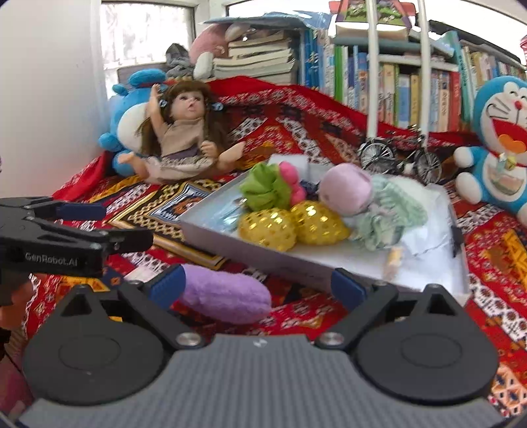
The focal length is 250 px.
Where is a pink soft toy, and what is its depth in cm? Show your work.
Location: (345, 188)
Endpoints: (325, 173), (368, 205)
Size in the image = √((368 - 325)² + (205 - 173)²) = 54 px
Actual size ≈ 5.4 cm
Depth = focal length × actual size / size in the image = 250 × 5.4 / 54 = 25.0 cm
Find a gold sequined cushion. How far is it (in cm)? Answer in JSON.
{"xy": [289, 224], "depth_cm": 24.4}
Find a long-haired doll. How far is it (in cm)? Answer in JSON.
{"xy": [184, 138], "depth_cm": 42.2}
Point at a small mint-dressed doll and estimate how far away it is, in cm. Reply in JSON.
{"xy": [391, 211], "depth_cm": 22.2}
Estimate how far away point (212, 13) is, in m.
0.66
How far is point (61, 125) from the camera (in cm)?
37.7
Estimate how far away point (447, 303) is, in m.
0.06
